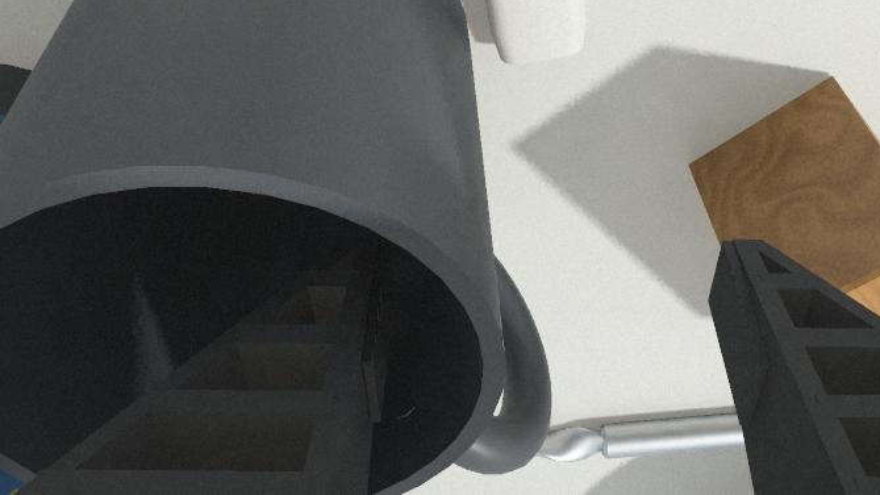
Lateral offset direction of the mug @ (278,99) relative to the TCP: left or right? Answer in a sentence.
In this image, the mug @ (278,99) sits on the gripper's left.
how far from the drill bit @ (645,437) are the gripper tips right now
Answer in a sentence.
Distance from the claw tips to the drill bit @ (645,437) is estimated at 5.4 inches.
Is the block @ (833,208) positioned to the left or right of the gripper in this frame? Answer in a sentence.
Horizontally, the block @ (833,208) is offset from the gripper to the right.
Would a 2.2 inches advance of the TCP along its approach vector fall short of the block @ (833,208)? Yes or no?
No
